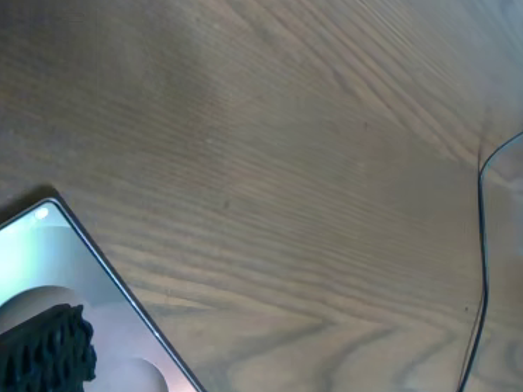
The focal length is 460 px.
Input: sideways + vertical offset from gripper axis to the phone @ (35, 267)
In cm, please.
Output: 12.7 centimeters to the left; 5.3 centimeters down.
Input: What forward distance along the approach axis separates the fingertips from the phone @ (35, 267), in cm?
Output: 9.0 centimeters.
